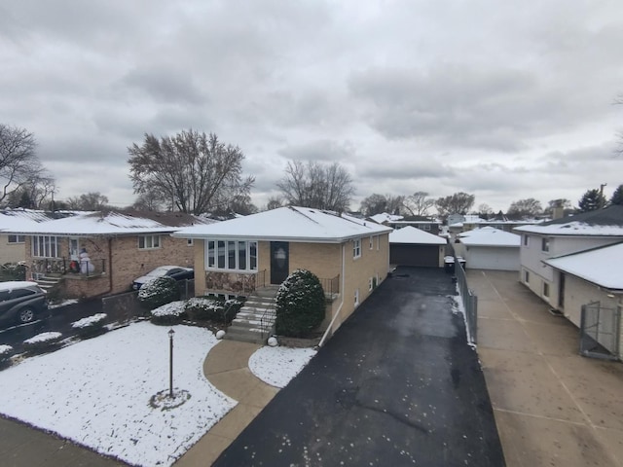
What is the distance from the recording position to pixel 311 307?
401 inches

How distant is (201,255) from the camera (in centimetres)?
1385

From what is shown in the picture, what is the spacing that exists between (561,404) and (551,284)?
10407 mm

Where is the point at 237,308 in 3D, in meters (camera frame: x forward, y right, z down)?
(12.18, -2.95, 2.98)

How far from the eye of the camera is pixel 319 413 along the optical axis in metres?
6.54

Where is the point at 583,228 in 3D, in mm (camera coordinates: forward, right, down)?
(14836, 13111, -258)

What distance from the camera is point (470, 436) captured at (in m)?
5.84

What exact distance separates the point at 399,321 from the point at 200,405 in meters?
8.68

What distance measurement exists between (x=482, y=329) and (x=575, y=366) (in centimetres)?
332

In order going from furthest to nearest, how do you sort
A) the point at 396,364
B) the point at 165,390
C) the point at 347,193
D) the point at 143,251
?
the point at 347,193 → the point at 143,251 → the point at 396,364 → the point at 165,390

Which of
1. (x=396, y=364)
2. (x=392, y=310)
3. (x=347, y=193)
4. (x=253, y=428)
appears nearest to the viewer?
(x=253, y=428)

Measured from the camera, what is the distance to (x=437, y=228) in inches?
1927

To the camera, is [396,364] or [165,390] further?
[396,364]

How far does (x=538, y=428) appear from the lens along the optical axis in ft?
20.1

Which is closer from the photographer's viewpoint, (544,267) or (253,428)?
(253,428)

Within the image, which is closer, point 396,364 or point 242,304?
point 396,364

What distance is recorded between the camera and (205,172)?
36750 millimetres

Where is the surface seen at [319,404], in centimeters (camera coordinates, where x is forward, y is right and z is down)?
(688, 18, 382)

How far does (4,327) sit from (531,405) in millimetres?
17721

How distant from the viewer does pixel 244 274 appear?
13.1 metres

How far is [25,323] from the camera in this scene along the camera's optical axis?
1255 cm

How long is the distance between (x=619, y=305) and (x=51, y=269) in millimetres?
25483

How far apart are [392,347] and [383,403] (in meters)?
3.38
